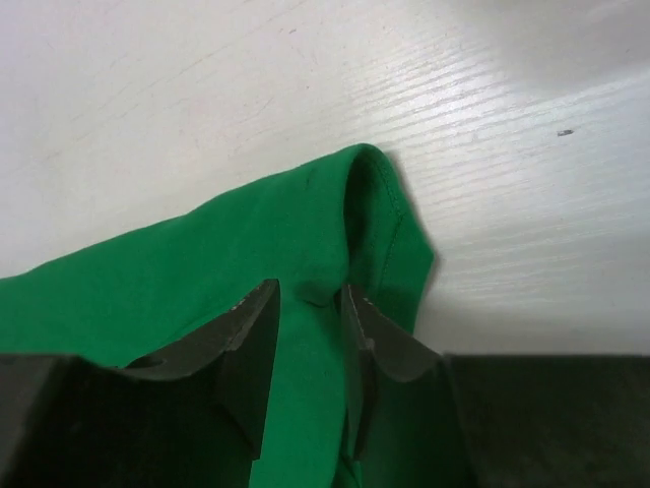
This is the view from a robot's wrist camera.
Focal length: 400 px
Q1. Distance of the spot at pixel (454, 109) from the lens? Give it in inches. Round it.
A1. 6 inches, roughly.

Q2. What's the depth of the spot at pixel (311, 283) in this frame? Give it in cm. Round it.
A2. 17 centimeters or so.

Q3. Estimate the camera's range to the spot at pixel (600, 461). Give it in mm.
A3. Close to 30 millimeters.

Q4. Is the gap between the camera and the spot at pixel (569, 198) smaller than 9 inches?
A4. Yes.

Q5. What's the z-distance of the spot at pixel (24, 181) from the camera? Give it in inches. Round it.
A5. About 13 inches from the camera.

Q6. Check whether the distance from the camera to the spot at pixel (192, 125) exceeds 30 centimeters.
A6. No.

